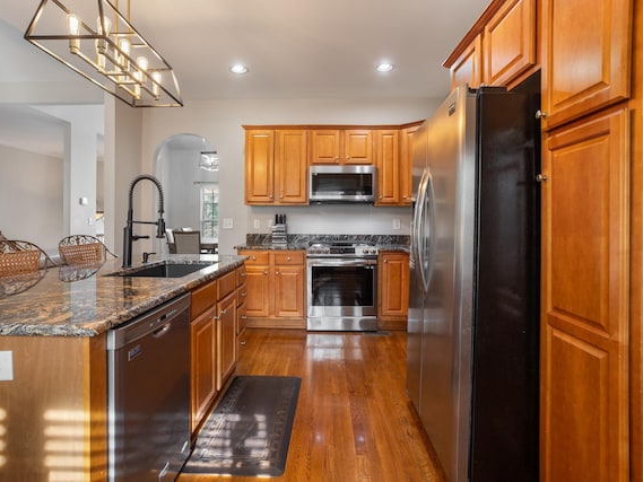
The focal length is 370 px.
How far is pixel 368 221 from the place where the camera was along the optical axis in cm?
466

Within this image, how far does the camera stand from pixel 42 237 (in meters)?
9.06

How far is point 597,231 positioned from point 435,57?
2863 millimetres

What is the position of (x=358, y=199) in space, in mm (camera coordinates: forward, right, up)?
(4257, 426, 479)

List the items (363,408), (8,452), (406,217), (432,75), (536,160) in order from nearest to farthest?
(8,452) → (536,160) → (363,408) → (432,75) → (406,217)

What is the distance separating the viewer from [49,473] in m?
1.04

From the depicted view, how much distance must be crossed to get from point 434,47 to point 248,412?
3.25m

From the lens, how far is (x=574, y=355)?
1.23 meters

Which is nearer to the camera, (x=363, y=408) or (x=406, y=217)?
(x=363, y=408)

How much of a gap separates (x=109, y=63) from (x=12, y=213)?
21.5 ft

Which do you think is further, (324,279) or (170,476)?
(324,279)

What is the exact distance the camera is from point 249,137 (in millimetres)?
4337

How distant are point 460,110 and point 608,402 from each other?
1.14 m

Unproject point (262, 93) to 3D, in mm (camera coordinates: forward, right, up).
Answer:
(4405, -697, 1757)

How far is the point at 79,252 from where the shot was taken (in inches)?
109

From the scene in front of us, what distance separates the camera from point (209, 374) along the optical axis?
210cm

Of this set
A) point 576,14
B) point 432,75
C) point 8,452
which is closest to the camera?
point 8,452

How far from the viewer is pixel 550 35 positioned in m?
1.38

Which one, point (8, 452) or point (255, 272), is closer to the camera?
point (8, 452)

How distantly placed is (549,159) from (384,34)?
216 centimetres

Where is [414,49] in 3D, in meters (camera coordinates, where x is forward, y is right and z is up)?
(3.28, 0.82, 1.69)

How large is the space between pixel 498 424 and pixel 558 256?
0.75 metres

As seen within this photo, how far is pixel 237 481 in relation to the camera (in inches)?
67.3
